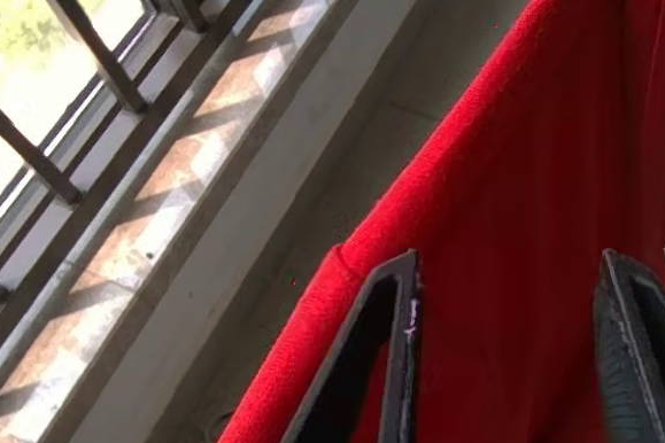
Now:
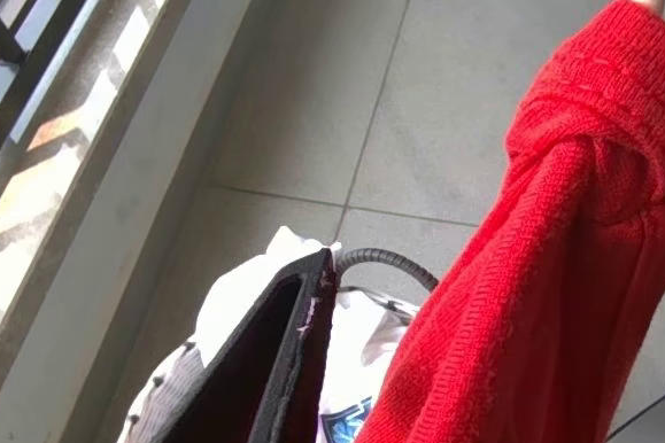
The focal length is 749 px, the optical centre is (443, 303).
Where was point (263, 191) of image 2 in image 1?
[439, 117]
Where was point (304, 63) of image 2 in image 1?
[498, 1]
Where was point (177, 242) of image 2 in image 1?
[352, 151]
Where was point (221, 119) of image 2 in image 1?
[411, 43]
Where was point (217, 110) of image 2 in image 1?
[410, 34]
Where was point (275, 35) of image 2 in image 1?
out of view
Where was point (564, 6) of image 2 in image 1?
out of view
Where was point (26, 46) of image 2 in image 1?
out of view
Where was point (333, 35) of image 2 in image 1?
out of view
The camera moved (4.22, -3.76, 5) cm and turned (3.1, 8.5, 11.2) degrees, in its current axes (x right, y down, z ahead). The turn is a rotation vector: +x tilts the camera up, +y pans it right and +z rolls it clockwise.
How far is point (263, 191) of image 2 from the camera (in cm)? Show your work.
Match in image 1: (439, 117)
Lens distortion: small
Without the rotation = (439, 117) rotated by (-3.1, -8.5, -11.2) degrees = (296, 172)
Disparity in x = 296 − 263 = 33 px
Pixels from centre = 296 − 443 = -147 px
Depth = (focal length × move right − pixels from centre × move ahead) / disparity = (749 × 4.22 − (-147) × 5) / 33 = (3160.78 − (-735)) / 33 = 3895.78 / 33 = 118.1 cm
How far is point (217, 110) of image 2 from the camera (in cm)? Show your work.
Match in image 1: (410, 34)
Lens distortion: small
Without the rotation = (410, 34) rotated by (-3.1, -8.5, -11.2) degrees = (251, 96)
Disparity in x = 251 − 217 = 34 px
Pixels from centre = 251 − 443 = -192 px
Depth = (focal length × move right − pixels from centre × move ahead) / disparity = (749 × 4.22 − (-192) × 5) / 34 = (3160.78 − (-960)) / 34 = 4120.78 / 34 = 121.2 cm
